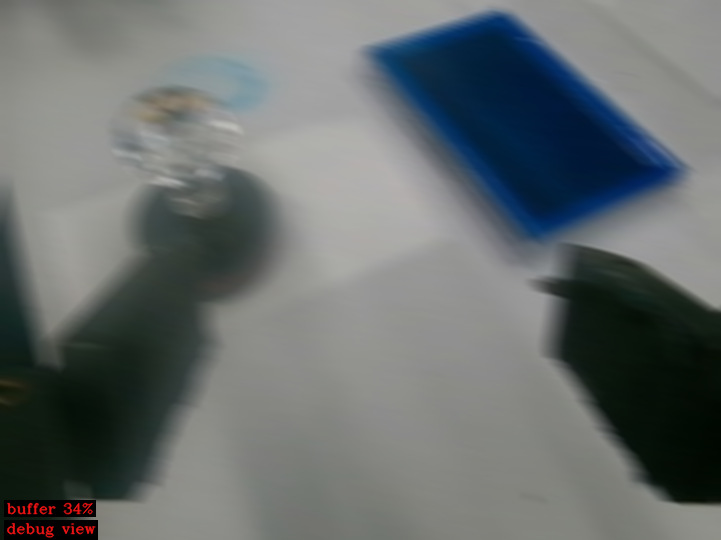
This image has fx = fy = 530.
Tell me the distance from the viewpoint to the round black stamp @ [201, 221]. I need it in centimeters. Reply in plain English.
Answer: Looks like 19 centimetres.
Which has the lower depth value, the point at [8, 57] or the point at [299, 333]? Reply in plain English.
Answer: The point at [299, 333], it seems.
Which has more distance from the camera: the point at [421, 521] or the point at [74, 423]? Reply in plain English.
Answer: I think the point at [421, 521].
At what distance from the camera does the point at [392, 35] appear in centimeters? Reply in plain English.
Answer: 30 centimetres or so.
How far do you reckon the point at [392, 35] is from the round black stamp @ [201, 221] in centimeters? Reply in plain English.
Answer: Roughly 18 centimetres in a straight line.
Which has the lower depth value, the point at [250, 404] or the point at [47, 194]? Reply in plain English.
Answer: The point at [250, 404], I think.
